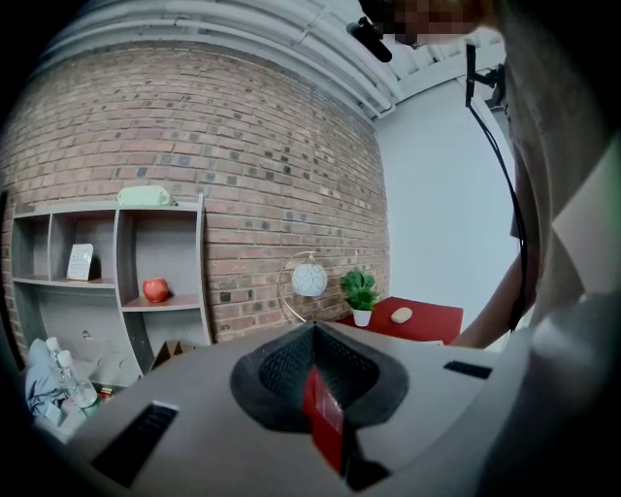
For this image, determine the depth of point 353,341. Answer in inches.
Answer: Somewhere near 3.0in.
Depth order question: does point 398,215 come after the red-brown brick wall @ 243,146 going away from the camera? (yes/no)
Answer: yes
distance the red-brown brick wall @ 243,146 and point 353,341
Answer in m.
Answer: That's roughly 0.781m.
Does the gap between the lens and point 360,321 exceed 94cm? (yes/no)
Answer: no
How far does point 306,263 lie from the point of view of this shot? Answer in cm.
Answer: 53.1cm or so.
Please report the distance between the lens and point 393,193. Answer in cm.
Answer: Point 393,193 sits about 125.4cm away.
